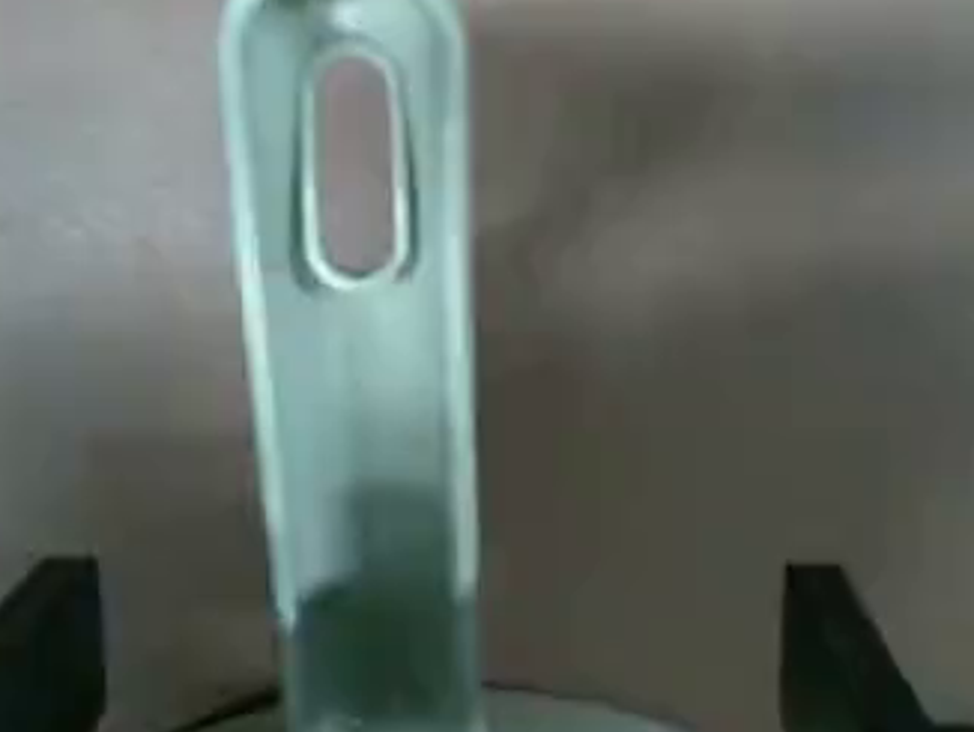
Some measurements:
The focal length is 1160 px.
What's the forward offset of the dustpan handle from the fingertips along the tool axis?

The dustpan handle lies ahead of the gripper tips, along the gripper axis, by 1.7 cm.

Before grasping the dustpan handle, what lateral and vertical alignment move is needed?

The planar move that aligns the end effector with the dustpan handle is 1.4 cm left and 2.6 cm up.

